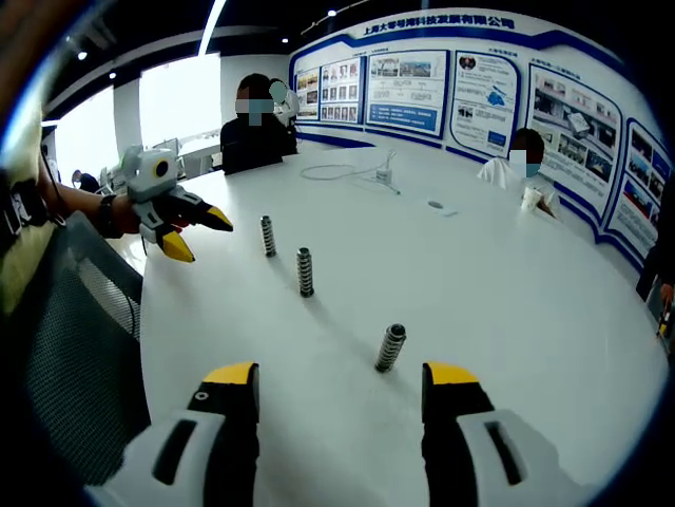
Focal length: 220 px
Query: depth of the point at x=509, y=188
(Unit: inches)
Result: 34.7 in
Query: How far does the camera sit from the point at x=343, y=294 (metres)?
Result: 0.250 m
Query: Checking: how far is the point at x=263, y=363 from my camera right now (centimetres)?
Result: 17.5 cm
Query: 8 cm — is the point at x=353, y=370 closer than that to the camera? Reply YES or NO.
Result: NO
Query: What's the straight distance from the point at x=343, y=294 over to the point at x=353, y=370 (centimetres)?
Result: 9.3 cm
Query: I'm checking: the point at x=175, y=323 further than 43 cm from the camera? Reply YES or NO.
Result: NO
